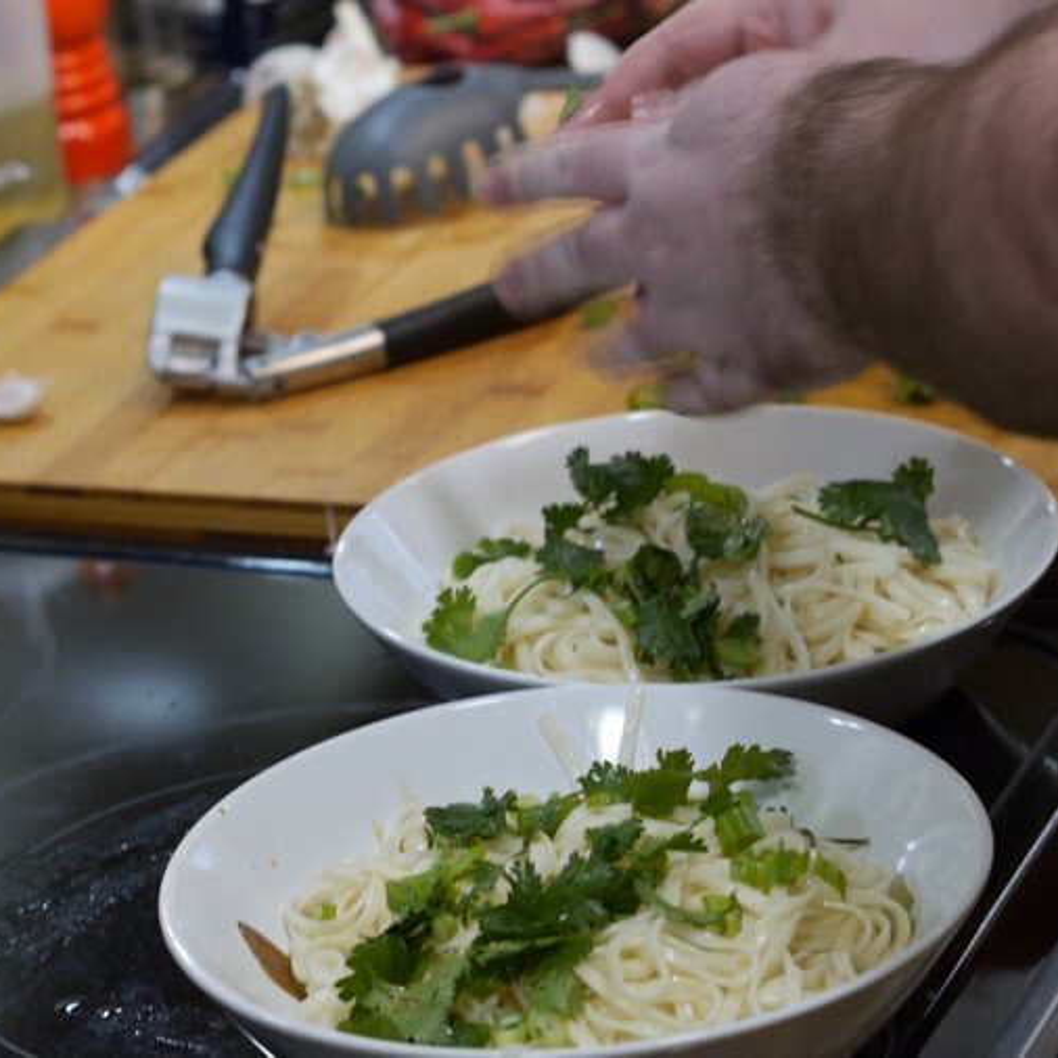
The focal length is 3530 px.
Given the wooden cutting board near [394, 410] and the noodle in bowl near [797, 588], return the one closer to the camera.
The noodle in bowl
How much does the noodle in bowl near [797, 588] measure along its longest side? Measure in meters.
0.210 metres
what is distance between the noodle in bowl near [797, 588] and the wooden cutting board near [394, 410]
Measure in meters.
0.273 metres
